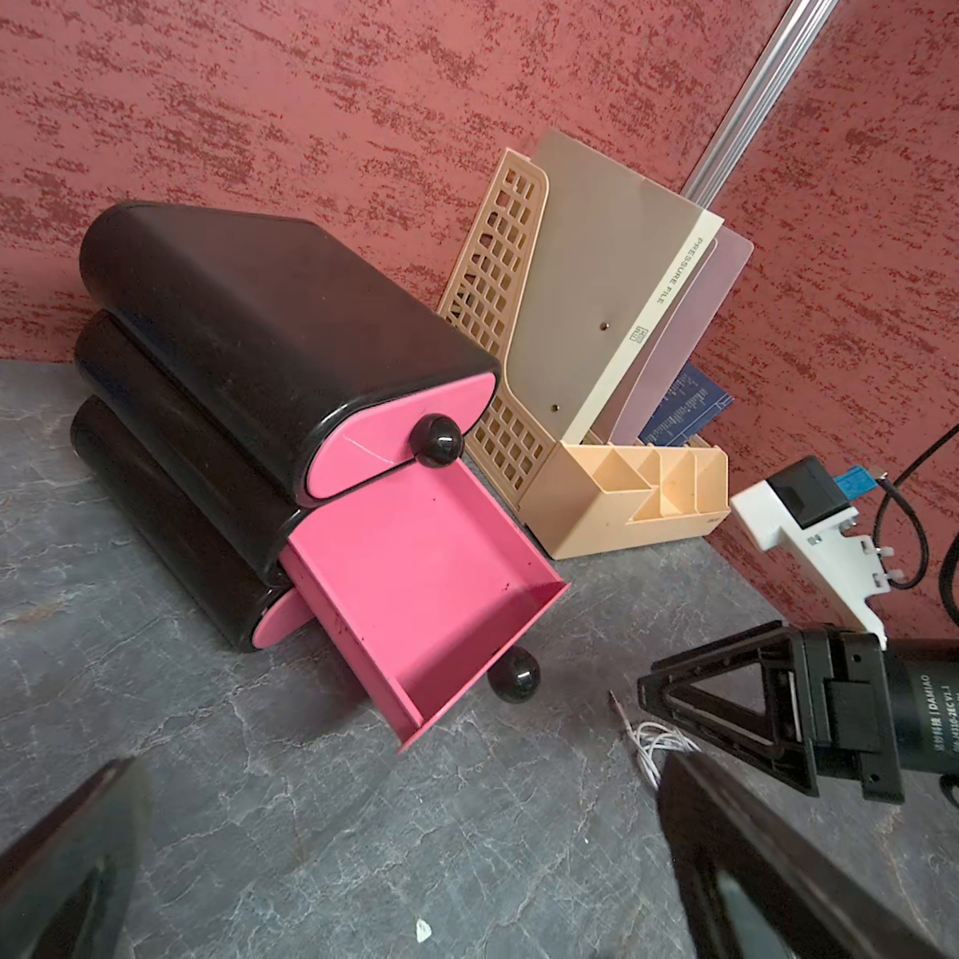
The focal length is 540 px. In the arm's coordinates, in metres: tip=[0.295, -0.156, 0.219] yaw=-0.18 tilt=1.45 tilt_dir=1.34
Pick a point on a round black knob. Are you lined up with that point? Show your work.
Round black knob: at (435, 434)
Spot straight below the gripper: below the picture
Gap right in the picture ≈ 0.038 m
Gap up in the picture ≈ 0.213 m
Picture right, in the arm's axes = (cos(yaw), sin(yaw)) = (cos(-0.18), sin(-0.18)) = (0.984, -0.179)
Picture up, in the arm's axes = (-sin(yaw), cos(yaw)) = (0.179, 0.984)
Move = gap right · picture right + gap up · picture up = 0.038 · (0.984, -0.179) + 0.213 · (0.179, 0.984) = (0.076, 0.203) m
Target = tip + move = (0.295, -0.156) + (0.076, 0.203) = (0.371, 0.047) m
Length of the move = √(0.076² + 0.203²) = 0.217 m
Lined up (within 0.02 m)? 0.217 ≥ 0.02, so no
